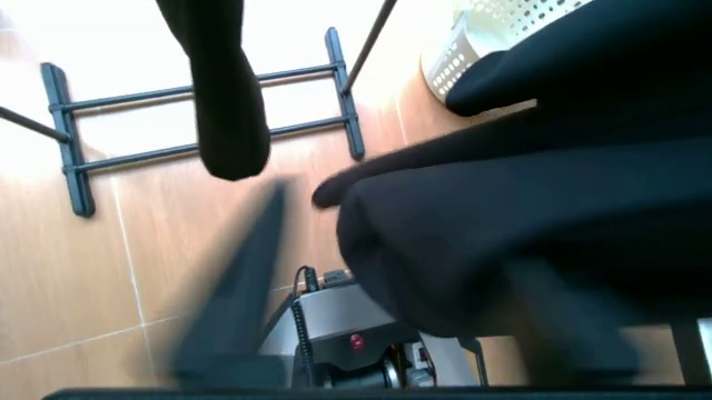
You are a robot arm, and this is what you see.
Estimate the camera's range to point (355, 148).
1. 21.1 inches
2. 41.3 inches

2.

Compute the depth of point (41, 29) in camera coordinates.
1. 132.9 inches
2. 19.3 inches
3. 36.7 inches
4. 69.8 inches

3.

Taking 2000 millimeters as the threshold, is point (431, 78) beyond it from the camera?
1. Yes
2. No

2.

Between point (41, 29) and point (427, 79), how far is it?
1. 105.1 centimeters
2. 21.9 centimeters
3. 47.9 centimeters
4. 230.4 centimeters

1.

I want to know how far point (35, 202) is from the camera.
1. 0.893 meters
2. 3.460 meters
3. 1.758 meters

1.

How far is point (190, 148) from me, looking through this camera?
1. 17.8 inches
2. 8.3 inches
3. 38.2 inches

3.

